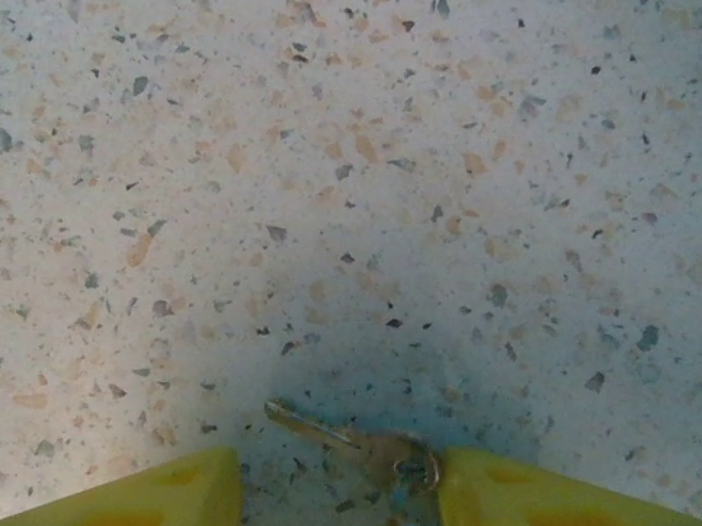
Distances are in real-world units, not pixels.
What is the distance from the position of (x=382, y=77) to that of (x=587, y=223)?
0.04 m

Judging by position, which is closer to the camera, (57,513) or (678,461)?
(57,513)

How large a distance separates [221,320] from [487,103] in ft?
0.20

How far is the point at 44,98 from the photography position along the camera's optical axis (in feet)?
0.33

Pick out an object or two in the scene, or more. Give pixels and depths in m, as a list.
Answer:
- key [351,436]: 0.097 m

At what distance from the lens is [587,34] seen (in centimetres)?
10.2

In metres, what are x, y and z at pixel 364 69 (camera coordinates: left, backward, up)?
(-0.002, -0.101, 0.034)

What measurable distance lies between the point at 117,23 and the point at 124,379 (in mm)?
63

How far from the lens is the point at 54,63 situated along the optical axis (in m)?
0.10

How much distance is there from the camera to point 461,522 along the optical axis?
79mm

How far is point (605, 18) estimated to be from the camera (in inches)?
4.05

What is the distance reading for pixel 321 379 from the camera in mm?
97

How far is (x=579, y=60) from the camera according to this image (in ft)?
0.34

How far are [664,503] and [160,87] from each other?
0.11m

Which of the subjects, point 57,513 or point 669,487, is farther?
point 669,487

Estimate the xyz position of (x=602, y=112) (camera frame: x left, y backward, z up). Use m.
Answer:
(-0.044, -0.102, 0.027)

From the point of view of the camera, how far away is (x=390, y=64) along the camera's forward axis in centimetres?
10.1
